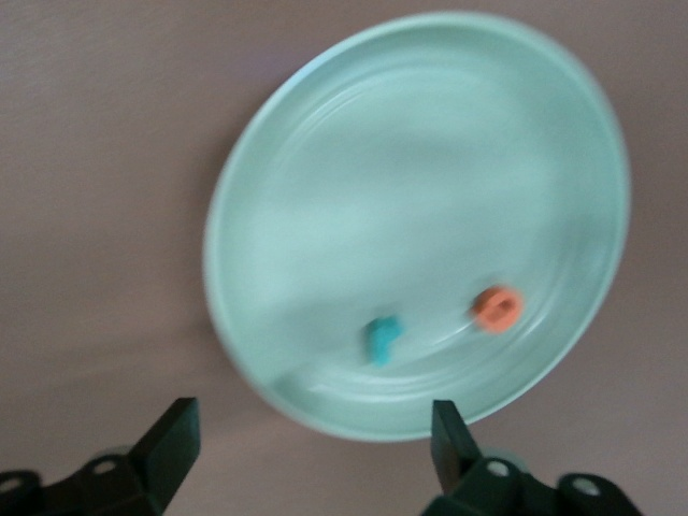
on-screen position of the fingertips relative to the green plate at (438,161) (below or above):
below
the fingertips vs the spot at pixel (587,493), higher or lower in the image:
higher
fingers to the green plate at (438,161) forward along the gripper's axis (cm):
4.3
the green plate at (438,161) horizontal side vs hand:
right
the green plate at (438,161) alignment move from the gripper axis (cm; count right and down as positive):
[5.4, -10.1]
